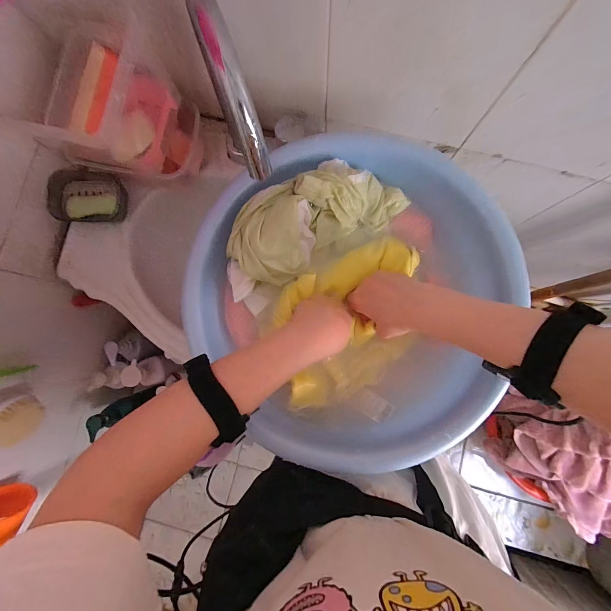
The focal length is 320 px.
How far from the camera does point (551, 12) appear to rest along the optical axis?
265mm

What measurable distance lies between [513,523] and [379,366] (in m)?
1.071

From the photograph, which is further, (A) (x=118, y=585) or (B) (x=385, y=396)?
(B) (x=385, y=396)

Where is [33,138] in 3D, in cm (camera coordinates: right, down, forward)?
(-38.2, -23.5, 44.5)

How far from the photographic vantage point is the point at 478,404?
0.341 metres

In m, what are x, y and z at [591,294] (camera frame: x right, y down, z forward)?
(0.924, -0.034, 1.022)

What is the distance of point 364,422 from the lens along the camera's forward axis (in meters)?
0.387

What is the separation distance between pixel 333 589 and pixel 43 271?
1.983 ft

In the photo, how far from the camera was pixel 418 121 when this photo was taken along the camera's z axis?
0.425 metres

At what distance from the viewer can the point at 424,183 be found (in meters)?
0.389

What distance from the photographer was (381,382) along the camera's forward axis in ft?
1.315

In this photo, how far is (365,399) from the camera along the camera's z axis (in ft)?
1.302

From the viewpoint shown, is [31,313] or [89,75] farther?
[31,313]

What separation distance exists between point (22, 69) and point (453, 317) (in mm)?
596

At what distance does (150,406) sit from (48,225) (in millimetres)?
444

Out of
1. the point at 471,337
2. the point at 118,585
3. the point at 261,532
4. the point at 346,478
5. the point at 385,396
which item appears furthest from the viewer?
the point at 385,396

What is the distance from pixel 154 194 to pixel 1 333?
31.2 centimetres

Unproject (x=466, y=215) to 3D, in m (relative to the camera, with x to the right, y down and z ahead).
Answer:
(0.190, -0.107, 0.373)

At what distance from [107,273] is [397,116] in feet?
1.666

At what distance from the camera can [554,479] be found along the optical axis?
0.780 meters

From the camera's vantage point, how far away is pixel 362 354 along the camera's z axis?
15.97 inches

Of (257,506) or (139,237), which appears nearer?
(257,506)

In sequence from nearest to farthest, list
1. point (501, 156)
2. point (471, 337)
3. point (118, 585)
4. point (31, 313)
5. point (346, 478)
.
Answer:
point (118, 585)
point (471, 337)
point (346, 478)
point (501, 156)
point (31, 313)
